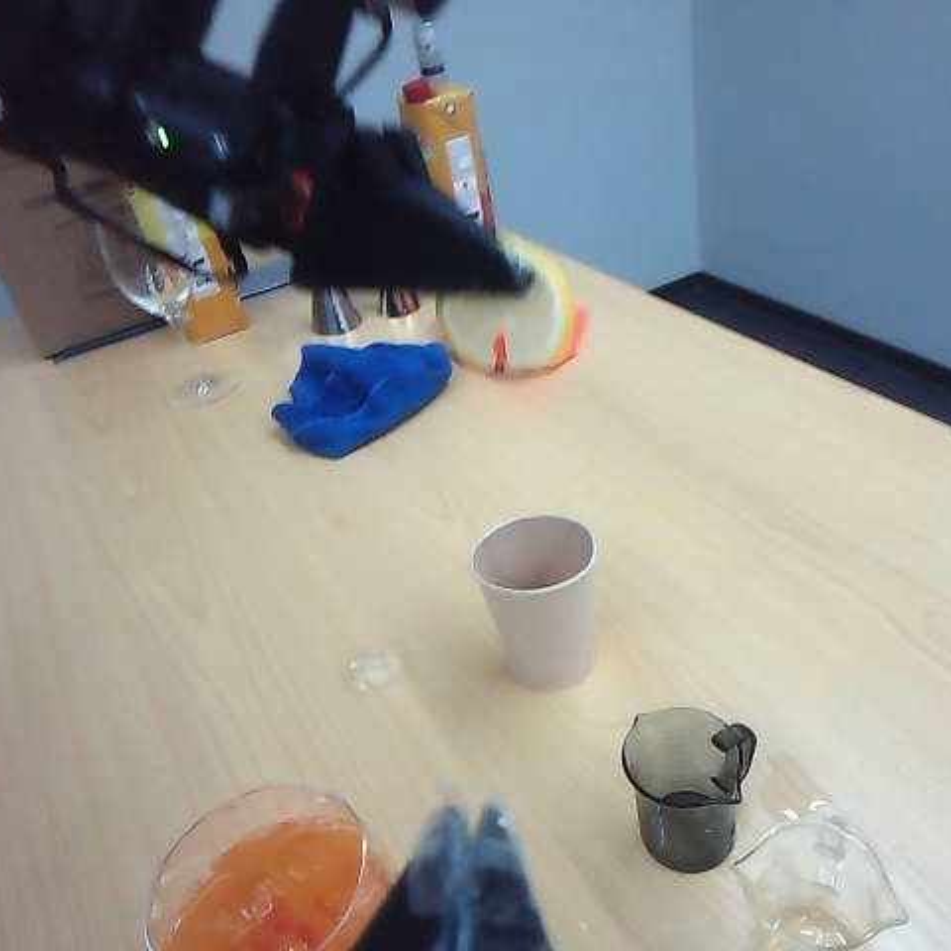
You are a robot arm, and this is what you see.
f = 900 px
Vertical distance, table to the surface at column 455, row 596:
0 millimetres.
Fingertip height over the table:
346 millimetres.
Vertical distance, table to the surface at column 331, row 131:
362 millimetres.
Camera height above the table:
429 millimetres.
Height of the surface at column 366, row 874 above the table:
184 millimetres.
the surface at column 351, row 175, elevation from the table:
344 millimetres.
